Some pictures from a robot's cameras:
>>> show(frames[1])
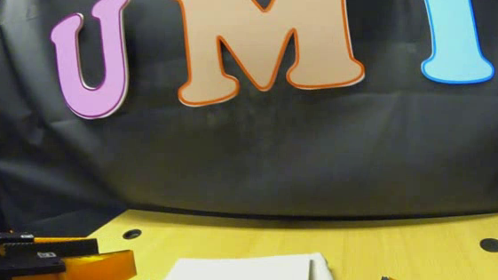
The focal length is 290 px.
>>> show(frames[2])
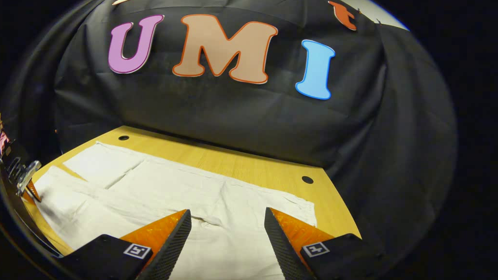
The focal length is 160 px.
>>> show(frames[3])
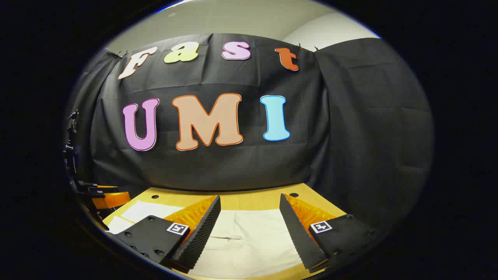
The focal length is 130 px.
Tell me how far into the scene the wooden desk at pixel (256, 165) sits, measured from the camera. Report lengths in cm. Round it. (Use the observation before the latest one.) 59
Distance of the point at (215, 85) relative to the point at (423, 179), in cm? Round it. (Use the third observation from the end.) 50
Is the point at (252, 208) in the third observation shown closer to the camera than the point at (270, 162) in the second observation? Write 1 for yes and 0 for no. 1
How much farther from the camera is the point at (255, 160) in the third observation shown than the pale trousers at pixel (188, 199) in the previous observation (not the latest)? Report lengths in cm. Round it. 34
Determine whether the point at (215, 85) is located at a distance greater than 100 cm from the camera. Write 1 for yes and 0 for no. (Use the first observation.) 0
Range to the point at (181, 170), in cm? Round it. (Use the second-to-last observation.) 42
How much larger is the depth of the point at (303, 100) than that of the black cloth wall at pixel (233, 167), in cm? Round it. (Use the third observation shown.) 11
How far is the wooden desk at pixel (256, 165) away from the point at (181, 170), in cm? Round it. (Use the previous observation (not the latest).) 28
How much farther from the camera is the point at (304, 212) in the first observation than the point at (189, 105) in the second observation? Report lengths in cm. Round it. 14
